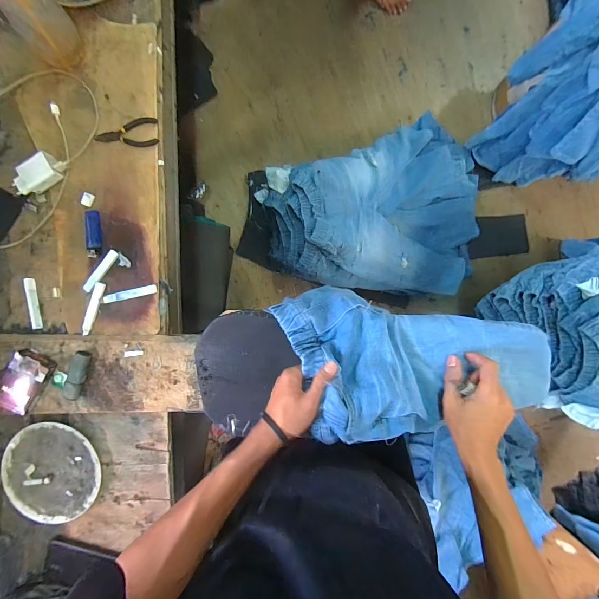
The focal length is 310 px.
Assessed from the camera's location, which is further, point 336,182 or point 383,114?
point 383,114

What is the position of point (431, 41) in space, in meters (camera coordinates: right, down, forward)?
(0.543, -1.055, 1.290)

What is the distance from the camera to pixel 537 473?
1.188m

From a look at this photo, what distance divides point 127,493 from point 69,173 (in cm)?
56.7

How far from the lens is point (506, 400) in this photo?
1.417 feet

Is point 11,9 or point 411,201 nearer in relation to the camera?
point 11,9

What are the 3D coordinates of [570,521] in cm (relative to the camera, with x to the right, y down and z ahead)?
(102.1, 83.5, 118.6)

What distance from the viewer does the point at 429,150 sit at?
1177 millimetres

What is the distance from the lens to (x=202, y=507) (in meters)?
0.358

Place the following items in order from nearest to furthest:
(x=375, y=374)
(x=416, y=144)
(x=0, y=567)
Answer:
(x=375, y=374) < (x=0, y=567) < (x=416, y=144)

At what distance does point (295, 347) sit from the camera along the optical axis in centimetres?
47.5

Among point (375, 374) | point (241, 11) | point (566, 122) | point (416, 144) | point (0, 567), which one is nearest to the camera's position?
point (375, 374)

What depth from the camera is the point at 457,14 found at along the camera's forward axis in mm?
1270

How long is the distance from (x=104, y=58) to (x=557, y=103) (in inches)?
45.12

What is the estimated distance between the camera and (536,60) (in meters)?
0.909

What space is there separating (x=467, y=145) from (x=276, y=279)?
909 mm

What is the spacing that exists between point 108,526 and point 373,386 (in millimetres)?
528

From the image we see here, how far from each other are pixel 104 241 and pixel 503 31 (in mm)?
1669

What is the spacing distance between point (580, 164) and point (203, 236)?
1.271m

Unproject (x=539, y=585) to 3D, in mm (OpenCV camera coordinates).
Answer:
(261, 311, 342)

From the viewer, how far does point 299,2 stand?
4.440 ft

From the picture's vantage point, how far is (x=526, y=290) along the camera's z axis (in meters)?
0.837

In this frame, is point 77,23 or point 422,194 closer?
point 77,23
